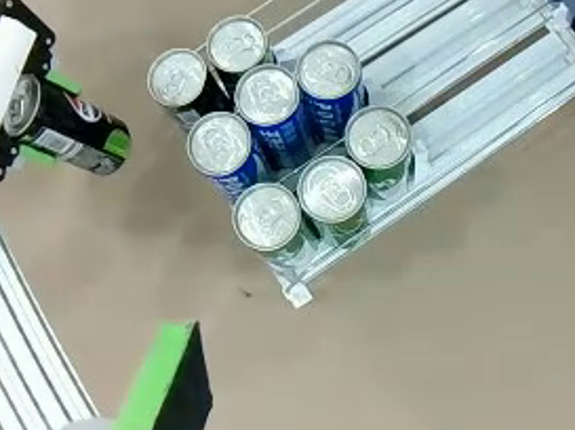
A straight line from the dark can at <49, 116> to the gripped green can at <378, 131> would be 251 mm long.
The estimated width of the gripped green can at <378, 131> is 48 mm.
